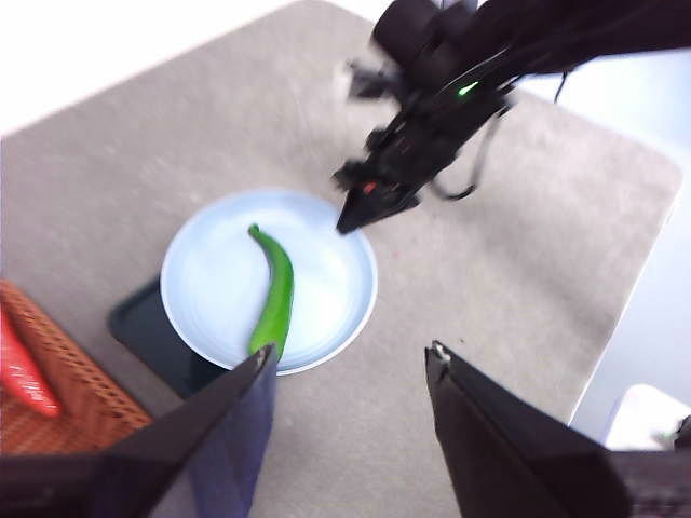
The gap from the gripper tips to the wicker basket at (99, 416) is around 14 in.
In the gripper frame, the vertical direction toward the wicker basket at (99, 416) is down.
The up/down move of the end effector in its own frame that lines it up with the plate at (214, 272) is 5 in down.
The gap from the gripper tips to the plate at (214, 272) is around 17 in.
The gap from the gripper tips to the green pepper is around 14 in.
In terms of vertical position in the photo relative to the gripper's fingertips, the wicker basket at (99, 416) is further down.
